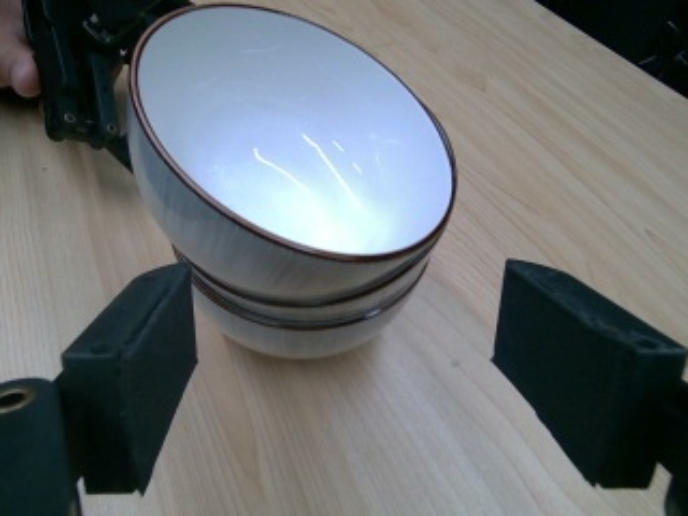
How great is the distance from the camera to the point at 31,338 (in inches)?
8.45

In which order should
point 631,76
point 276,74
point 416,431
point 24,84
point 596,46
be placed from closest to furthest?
point 276,74 < point 416,431 < point 24,84 < point 631,76 < point 596,46

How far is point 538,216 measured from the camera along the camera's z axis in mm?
323

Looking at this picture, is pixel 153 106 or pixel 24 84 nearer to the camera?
pixel 153 106

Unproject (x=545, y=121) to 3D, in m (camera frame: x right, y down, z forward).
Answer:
(0.164, -0.112, 0.396)

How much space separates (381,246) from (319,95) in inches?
2.67

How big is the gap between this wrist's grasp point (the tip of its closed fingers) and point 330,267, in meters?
0.028

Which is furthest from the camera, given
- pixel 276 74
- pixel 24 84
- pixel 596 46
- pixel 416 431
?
pixel 596 46

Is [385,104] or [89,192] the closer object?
[385,104]

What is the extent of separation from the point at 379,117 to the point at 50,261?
7.57 inches

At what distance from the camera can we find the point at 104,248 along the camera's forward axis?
0.253 m

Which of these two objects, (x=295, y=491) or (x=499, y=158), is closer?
(x=295, y=491)

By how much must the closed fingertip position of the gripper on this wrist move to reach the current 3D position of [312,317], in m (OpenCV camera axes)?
(-0.011, 0.012, 0.052)

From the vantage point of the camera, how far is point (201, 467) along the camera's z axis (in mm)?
193

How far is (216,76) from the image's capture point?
0.168 m

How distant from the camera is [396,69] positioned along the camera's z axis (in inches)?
16.33

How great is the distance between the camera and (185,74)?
15.9cm

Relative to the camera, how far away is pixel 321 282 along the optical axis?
0.481ft

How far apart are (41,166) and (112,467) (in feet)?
0.933

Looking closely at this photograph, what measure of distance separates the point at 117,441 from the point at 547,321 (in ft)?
0.247

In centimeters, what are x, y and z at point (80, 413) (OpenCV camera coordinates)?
(-3.8, 2.3, 6.4)

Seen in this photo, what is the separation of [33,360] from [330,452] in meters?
0.146

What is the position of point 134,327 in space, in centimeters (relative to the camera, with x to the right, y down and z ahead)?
(-3.3, 1.1, 7.0)

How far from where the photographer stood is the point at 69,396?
0.064 meters

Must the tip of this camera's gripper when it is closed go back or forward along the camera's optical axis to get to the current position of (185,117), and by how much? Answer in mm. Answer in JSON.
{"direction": "forward", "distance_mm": 45}

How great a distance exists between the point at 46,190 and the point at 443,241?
0.248 metres

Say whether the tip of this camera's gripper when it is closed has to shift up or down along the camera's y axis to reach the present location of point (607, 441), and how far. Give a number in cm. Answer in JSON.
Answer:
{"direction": "down", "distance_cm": 2.0}
